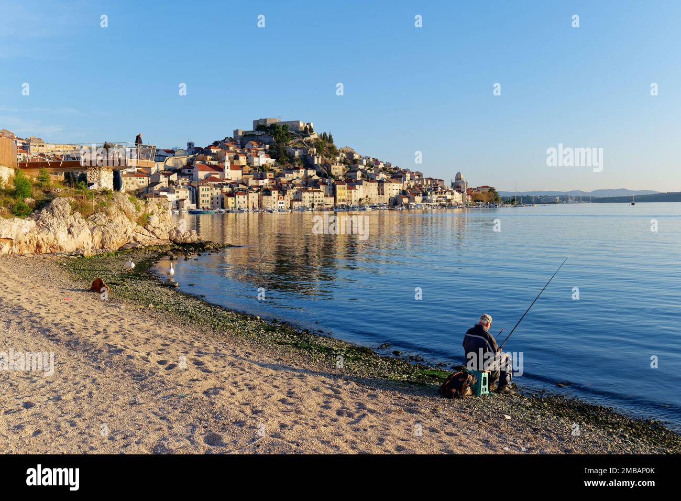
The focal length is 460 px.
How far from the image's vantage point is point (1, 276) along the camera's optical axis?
18.1 m

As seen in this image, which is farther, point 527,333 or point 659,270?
point 659,270

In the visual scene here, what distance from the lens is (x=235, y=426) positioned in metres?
6.61

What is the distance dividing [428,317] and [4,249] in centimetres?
2280

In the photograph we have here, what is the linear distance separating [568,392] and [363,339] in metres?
5.97

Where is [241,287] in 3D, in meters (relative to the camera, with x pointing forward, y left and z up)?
(22.91, 4.91, -1.83)

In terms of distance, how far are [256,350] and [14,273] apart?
45.6 ft

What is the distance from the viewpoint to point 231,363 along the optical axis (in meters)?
9.97

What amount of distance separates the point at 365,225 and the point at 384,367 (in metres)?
69.0

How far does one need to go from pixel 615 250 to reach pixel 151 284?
120 ft

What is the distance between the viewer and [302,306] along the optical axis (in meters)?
18.8

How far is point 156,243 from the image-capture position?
37.9m

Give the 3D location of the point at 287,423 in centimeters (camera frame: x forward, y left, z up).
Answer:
(686, 79, -256)

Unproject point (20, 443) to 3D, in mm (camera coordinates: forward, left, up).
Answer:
(5699, 3939, -2371)

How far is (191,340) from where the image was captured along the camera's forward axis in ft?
39.1

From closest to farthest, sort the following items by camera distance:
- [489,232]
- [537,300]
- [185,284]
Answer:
[537,300]
[185,284]
[489,232]

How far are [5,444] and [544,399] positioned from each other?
9.00 meters

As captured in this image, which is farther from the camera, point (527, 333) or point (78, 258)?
point (78, 258)

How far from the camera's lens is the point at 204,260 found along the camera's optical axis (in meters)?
32.5

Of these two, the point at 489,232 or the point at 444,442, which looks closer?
the point at 444,442

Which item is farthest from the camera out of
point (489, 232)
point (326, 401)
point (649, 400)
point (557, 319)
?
point (489, 232)

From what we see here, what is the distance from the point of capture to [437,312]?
17453mm
